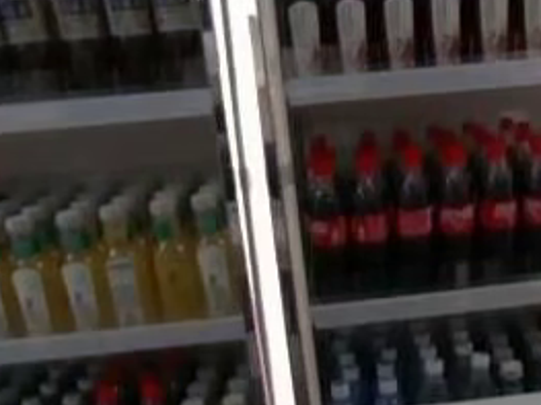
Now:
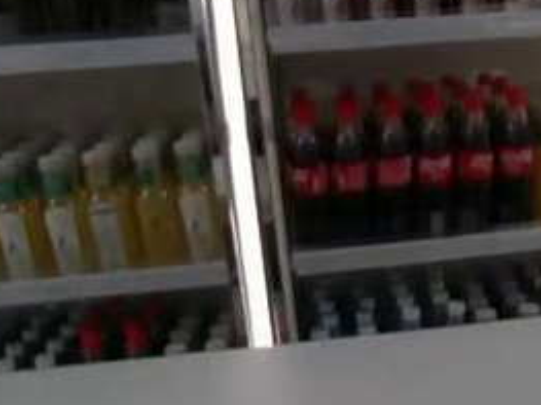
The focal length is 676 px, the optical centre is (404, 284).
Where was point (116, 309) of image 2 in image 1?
[133, 364]
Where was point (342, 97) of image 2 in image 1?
[362, 146]
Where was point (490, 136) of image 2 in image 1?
[513, 184]
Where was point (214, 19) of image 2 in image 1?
[233, 72]
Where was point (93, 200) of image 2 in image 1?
[111, 255]
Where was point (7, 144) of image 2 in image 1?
[27, 199]
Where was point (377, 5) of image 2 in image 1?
[396, 55]
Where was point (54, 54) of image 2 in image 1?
[72, 111]
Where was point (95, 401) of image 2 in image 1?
out of view
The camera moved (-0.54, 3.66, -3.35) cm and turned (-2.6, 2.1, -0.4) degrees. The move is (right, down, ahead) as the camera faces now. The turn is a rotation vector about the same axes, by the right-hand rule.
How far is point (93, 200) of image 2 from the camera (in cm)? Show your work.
Match in image 1: (111, 255)
Lens distortion: small
With the camera's turn undone = (111, 255) rotated by (2.6, -2.1, 0.4) degrees = (80, 221)
Shift in y = 221 - 200 = 21 px
Pixels from centre = 221 - 284 = -63 px
Depth = (focal length · move down - pixels from centre · move ahead) / shift = (676 · 3.66 - (-63) · (-3.35)) / 21 = (2474.16 - 211.05) / 21 = 2263.11 / 21 = 107.8 cm
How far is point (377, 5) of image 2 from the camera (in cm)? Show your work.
Match in image 1: (396, 55)
Lens distortion: small
With the camera's turn undone = (396, 55) rotated by (2.6, -2.1, 0.4) degrees = (373, 20)
Shift in y = 20 - 5 = 15 px
Pixels from centre = 20 - 284 = -264 px
Depth = (focal length · move down - pixels from centre · move ahead) / shift = (676 · 3.66 - (-264) · (-3.35)) / 15 = (2474.16 - 884.4) / 15 = 1589.76 / 15 = 106.0 cm
